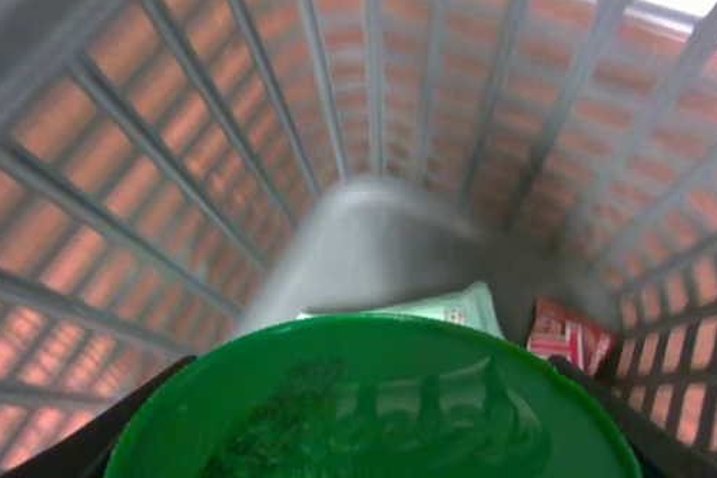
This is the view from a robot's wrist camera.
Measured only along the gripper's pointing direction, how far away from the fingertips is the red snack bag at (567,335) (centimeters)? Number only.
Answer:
16.3
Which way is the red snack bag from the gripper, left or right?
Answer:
right
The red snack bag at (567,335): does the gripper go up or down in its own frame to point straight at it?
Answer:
down
